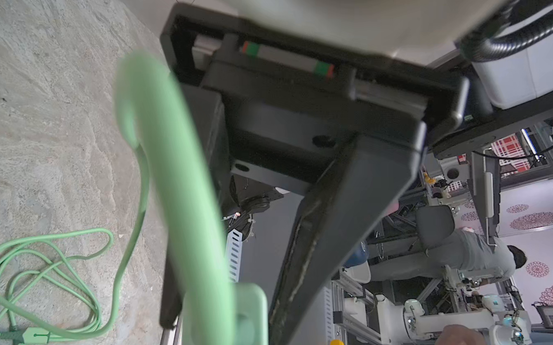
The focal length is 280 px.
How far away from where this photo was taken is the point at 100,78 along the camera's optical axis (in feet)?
1.313

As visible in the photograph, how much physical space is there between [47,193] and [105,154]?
3.77 inches

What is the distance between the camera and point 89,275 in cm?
28.7

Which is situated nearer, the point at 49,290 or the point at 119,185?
the point at 49,290

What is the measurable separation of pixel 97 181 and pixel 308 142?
34.3 cm

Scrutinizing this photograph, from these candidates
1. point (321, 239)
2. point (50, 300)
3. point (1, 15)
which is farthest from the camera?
point (1, 15)

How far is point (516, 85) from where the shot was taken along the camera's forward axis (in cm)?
28.0

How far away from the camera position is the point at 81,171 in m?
0.325

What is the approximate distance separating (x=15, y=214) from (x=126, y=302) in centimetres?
16.0

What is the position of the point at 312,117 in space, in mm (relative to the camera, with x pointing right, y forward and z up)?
(10, 96, 16)

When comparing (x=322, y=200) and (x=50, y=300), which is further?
(x=50, y=300)

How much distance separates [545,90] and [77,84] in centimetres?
51.1

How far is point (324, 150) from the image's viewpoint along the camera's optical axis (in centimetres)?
10.8

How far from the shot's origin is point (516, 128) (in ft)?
1.068

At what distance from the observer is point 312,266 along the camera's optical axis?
0.092 meters

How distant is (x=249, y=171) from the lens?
5.14 inches

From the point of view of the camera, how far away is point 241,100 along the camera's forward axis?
0.098 m

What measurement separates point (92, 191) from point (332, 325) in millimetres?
638

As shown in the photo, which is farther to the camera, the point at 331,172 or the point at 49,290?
the point at 49,290

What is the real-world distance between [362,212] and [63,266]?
333mm

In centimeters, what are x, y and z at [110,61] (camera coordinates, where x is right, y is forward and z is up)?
(-26.8, 42.6, 16.6)

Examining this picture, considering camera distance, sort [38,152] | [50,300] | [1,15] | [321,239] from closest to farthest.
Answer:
[321,239] < [50,300] < [38,152] < [1,15]

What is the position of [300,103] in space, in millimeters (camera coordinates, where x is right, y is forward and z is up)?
(6, 97, 20)
